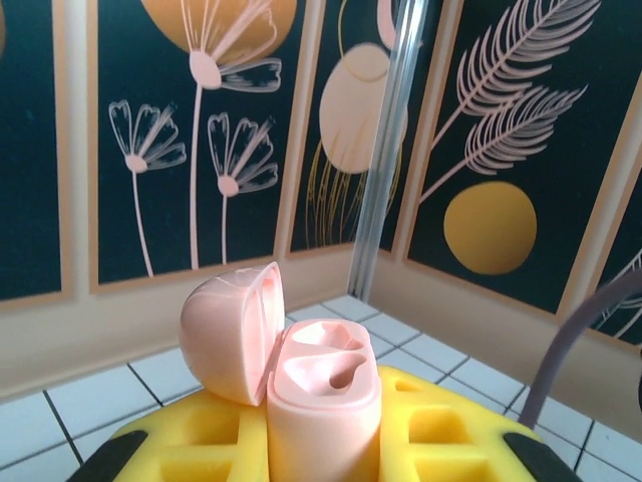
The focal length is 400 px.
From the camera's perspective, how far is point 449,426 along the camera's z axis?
0.07 meters

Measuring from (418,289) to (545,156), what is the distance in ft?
1.19

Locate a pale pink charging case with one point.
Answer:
(323,397)

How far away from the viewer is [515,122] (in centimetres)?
70.8

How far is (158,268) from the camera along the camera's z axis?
0.59 m

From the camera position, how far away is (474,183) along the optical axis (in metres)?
0.77

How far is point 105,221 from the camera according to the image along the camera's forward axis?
51.2cm

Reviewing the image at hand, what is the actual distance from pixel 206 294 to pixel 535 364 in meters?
0.80

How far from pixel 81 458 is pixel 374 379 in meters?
0.46

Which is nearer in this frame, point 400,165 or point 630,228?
point 630,228

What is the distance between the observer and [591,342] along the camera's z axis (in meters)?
0.66

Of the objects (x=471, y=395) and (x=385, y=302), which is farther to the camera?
(x=385, y=302)

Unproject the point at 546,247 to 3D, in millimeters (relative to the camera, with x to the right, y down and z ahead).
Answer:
(401, 7, 695)

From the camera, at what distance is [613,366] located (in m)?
0.64

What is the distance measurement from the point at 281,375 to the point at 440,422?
0.03 metres

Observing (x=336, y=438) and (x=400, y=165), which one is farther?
(x=400, y=165)

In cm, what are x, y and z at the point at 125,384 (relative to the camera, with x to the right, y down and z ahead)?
(-25.4, 18.5, 51.8)

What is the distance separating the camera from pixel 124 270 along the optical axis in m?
0.55
